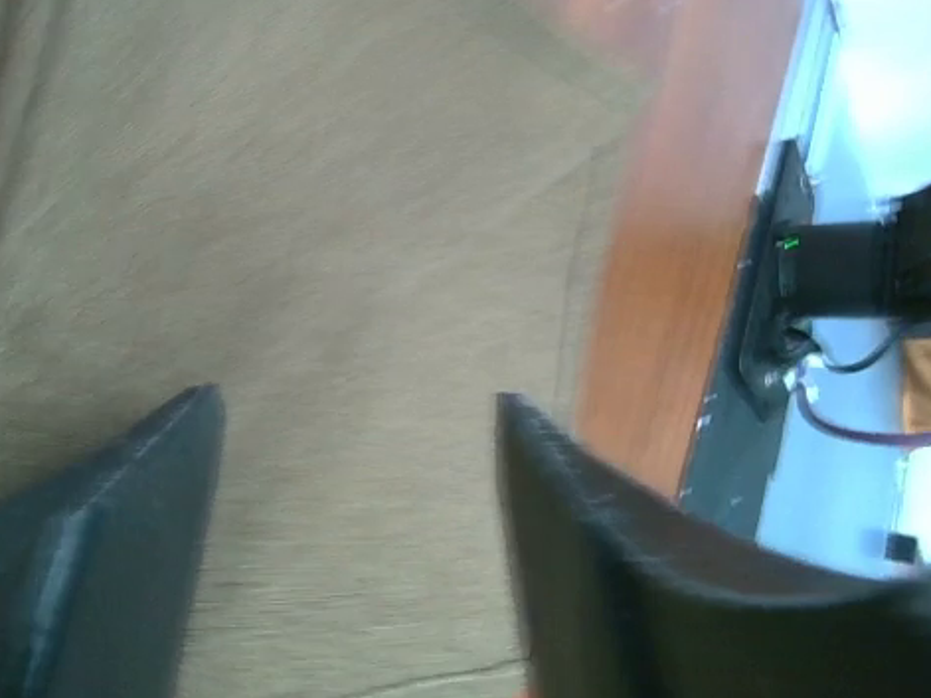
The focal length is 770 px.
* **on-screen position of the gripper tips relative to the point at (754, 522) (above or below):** above
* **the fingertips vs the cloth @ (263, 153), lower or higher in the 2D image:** lower
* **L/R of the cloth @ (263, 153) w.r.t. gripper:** left
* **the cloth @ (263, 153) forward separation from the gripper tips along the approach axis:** 7.7 centimeters
